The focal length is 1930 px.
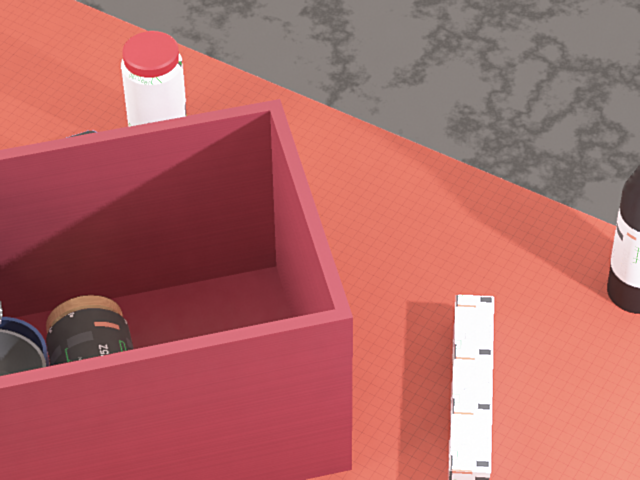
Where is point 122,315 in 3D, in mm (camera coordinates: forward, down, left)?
(1807, 71, 185)

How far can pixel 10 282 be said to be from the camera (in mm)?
1819

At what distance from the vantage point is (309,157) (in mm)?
1997

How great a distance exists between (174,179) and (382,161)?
0.299 meters

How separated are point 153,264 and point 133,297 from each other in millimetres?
45

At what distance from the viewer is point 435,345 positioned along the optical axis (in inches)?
72.26

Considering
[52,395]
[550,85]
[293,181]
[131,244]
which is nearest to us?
[52,395]

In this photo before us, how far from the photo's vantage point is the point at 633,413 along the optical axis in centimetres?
178.2

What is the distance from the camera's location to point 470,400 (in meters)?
1.742

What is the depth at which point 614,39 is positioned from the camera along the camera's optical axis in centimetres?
347.8

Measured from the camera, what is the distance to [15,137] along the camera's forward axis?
202.0 cm

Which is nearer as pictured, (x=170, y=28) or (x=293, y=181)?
(x=293, y=181)

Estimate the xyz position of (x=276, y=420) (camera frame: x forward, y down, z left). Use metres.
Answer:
(1.658, 0.155, 0.037)

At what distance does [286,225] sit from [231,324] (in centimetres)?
13.4

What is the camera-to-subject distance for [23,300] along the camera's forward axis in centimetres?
184.3

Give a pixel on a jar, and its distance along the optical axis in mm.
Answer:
(152, 78), 1912 mm

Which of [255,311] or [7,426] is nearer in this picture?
[7,426]

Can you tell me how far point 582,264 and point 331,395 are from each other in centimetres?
36.8
